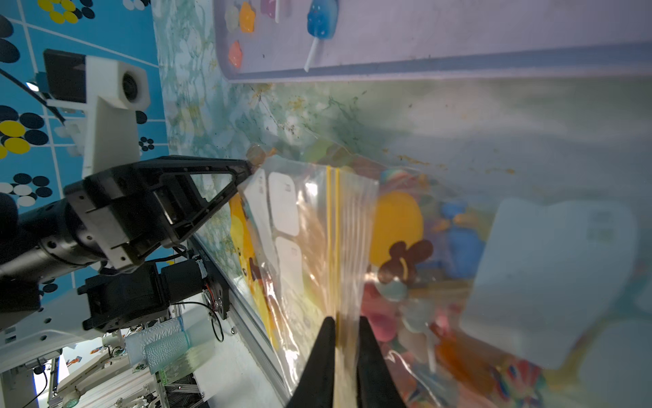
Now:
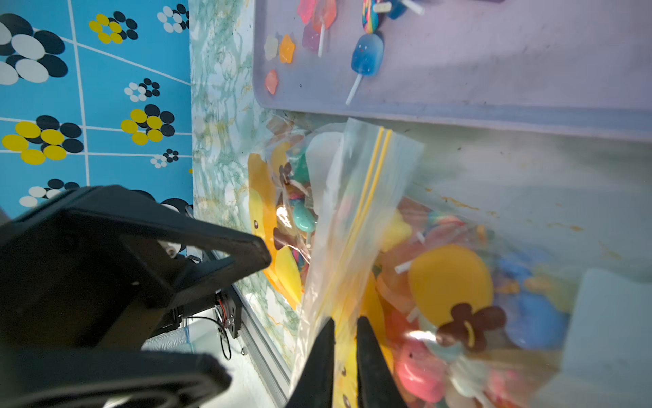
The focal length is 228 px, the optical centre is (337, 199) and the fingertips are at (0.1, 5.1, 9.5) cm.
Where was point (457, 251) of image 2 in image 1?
[396, 195]
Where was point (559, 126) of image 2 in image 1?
[490, 70]
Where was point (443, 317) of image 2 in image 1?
[383, 257]
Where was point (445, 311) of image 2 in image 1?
[385, 251]
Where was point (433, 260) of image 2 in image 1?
[377, 206]
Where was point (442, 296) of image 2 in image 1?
[383, 238]
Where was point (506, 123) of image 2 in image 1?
[445, 72]
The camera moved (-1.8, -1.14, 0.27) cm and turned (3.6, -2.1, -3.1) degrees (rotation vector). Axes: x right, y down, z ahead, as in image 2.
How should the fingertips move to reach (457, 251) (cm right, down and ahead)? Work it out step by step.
In image 1: (396, 195)
Lens distortion: small
Corrected for the turn = (396, 195) rotated by (-3.6, 2.1, 3.1) degrees = (405, 213)
Shift in x = 405 − 457 = -52 px
Pixels from centre = 405 − 337 = 68 px
Depth = (focal length × move right − pixels from centre × move ahead) ÷ shift = (228 × (-1.8) − 68 × 0.27) ÷ (-52) = (-410.4 − 18.36) ÷ (-52) = -428.76 ÷ (-52) = 8.2 cm
Right of the camera ≈ 4.3 cm
Down from the camera ≈ 1.7 cm
From the fingertips = (right, down, depth) − fingertips = (4.3, 1.7, 8.2) − (0.1, 5.1, 9.5) = (4.2, -3.4, -1.3) cm
Would closing now pinch that exact spot? no
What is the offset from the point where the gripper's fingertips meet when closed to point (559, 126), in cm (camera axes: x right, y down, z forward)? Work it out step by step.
In image 1: (490, 70)
Lens distortion: small
Corrected for the turn = (490, 70) rotated by (-3.6, 2.1, 3.1) degrees = (504, 94)
Shift in x = 504 − 559 = -55 px
Pixels from centre = 504 − 337 = 167 px
Depth = (focal length × move right − pixels from centre × move ahead) ÷ shift = (228 × (-1.8) − 167 × 0.27) ÷ (-55) = (-410.4 − 45.09) ÷ (-55) = -455.49 ÷ (-55) = 8.3 cm
Right of the camera ≈ 8.0 cm
Down from the camera ≈ -2.5 cm
From the fingertips = (right, down, depth) − fingertips = (8.0, -2.5, 8.3) − (0.1, 5.1, 9.5) = (7.9, -7.6, -1.2) cm
Would closing now pinch that exact spot? no
